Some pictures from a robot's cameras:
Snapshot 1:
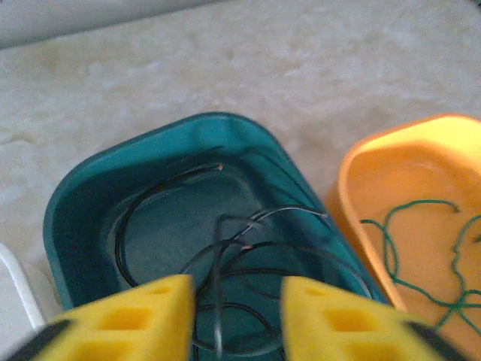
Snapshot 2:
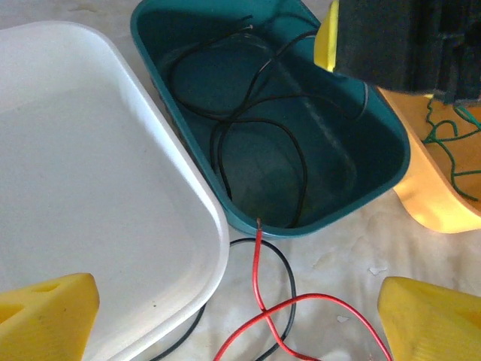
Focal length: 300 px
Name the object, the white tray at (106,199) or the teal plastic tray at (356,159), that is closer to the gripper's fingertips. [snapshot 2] the white tray
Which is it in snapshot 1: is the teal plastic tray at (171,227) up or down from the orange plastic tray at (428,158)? down
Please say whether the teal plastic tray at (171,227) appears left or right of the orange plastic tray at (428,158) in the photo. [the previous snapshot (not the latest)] left
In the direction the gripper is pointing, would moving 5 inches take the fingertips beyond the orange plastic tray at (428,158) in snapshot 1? no
